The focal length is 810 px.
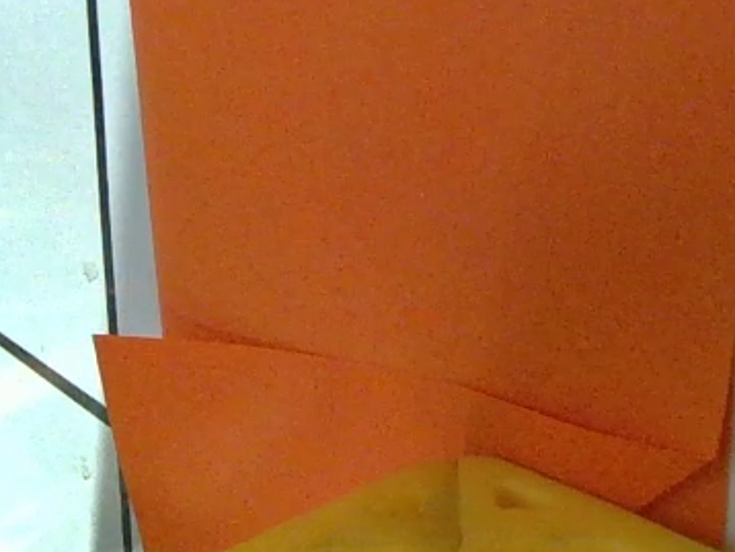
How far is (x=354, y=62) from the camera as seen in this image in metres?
0.096

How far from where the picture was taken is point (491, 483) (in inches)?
3.29

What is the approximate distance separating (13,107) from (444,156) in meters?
0.127

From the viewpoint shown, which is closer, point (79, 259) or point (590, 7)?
point (590, 7)

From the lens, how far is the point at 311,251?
10.9cm

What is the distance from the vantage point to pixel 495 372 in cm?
9.0

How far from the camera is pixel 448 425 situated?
96mm

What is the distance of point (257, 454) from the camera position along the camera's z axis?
127 millimetres

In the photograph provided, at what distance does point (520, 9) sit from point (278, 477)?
0.078 metres

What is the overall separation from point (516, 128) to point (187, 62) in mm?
61

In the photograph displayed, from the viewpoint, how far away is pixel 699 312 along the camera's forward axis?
70 millimetres

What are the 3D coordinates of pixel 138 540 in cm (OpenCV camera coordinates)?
(-4.6, 5.3, 17.3)

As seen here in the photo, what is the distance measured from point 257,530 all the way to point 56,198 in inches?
3.25

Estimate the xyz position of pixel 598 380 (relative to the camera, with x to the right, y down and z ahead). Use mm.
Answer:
(23, 10, 80)

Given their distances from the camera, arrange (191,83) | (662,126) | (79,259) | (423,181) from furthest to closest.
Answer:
(79,259) > (191,83) > (423,181) > (662,126)

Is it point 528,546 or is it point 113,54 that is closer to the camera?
point 528,546

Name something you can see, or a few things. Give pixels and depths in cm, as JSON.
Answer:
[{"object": "paper", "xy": [442, 54], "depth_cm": 8.6}]

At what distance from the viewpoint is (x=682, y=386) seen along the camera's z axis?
7.3 centimetres
